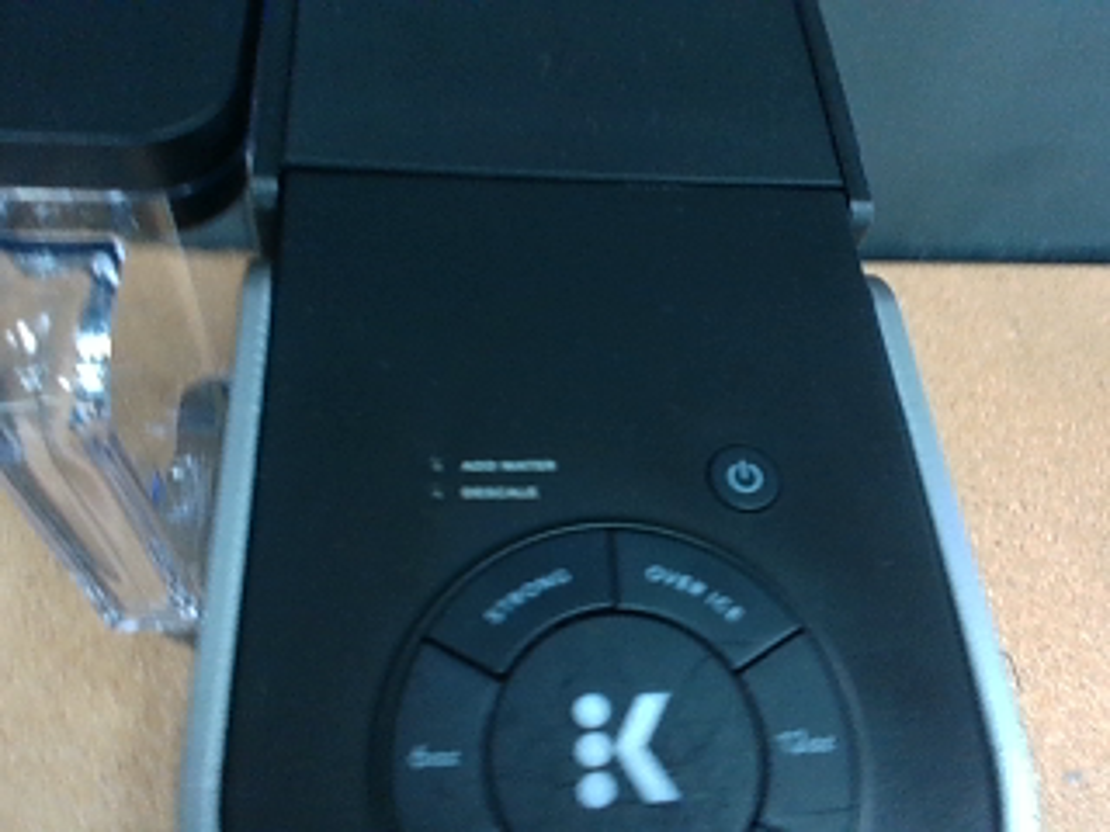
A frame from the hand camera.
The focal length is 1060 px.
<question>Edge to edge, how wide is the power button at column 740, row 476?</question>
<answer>0.4 in.</answer>
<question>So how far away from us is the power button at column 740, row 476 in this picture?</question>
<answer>6.8 in.</answer>
